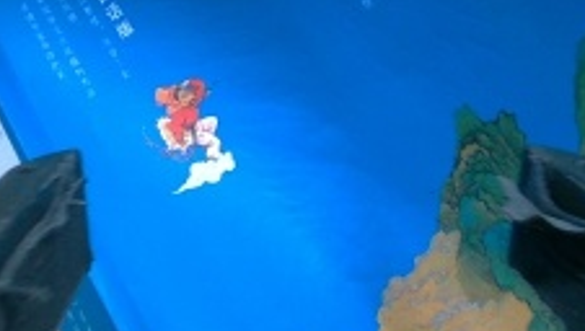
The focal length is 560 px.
<question>Work out how far pixel x=449, y=213 is from the camera's viewpoint.</question>
<answer>Approximately 16.1 centimeters.</answer>
<question>whats closer to the camera pixel x=3, y=221 or pixel x=311, y=102</question>
<answer>Pixel x=3, y=221 is nearer.</answer>
<question>how far away is the blue cover at x=327, y=60 from the camera in this shot</question>
<answer>Approximately 16.3 centimeters.</answer>
<question>What's the spatial distance between pixel x=182, y=107 and pixel x=125, y=241?</question>
<answer>roughly 4.5 centimeters</answer>
<question>Is pixel x=192, y=259 less than 10 centimeters out from the lens?</question>
<answer>no</answer>
<question>Depth estimate for pixel x=177, y=262, please.</question>
<answer>Maybe 17.0 centimeters.</answer>
<question>What is the true 3D distance from pixel x=311, y=102 to the blue cover at x=327, y=60?</question>
<answer>Around 1.3 centimeters.</answer>
